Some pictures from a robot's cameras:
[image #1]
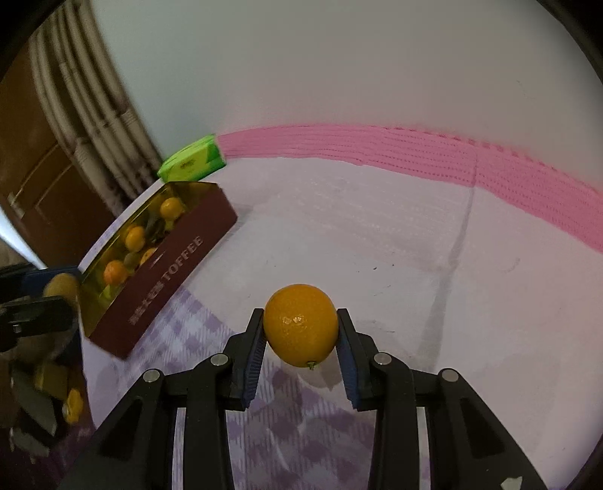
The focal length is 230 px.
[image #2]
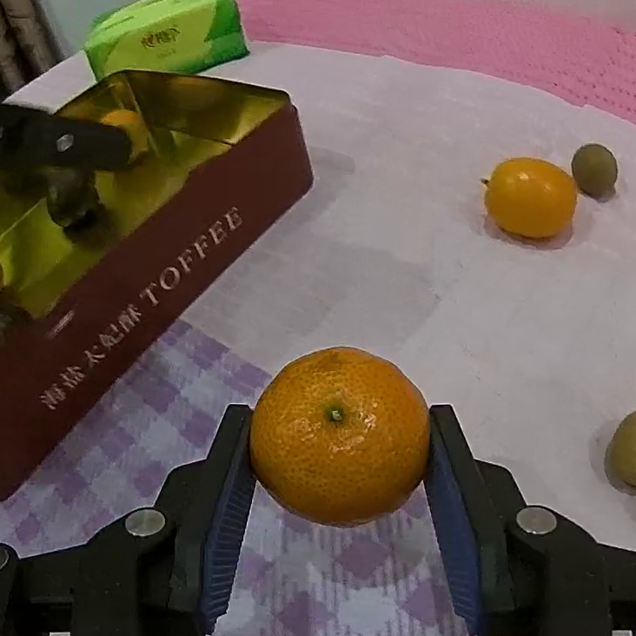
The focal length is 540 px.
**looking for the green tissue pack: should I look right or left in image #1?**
Left.

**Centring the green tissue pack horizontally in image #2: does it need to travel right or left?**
Right.

